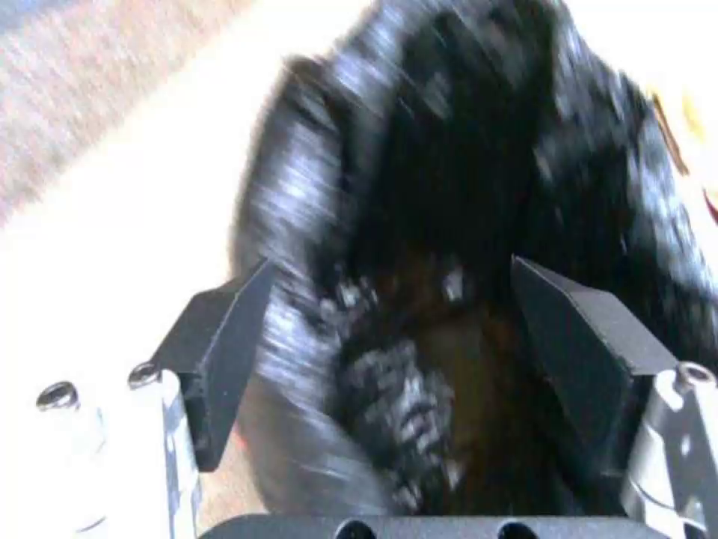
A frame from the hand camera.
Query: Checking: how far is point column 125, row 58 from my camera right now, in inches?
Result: 16.2 inches
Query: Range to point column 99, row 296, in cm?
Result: 34.3 centimetres
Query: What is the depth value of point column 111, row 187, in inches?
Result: 14.7 inches
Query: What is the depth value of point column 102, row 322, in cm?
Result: 33.9 centimetres
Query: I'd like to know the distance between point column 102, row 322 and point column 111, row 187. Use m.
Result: 0.106 metres
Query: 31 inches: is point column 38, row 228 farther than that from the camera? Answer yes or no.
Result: No
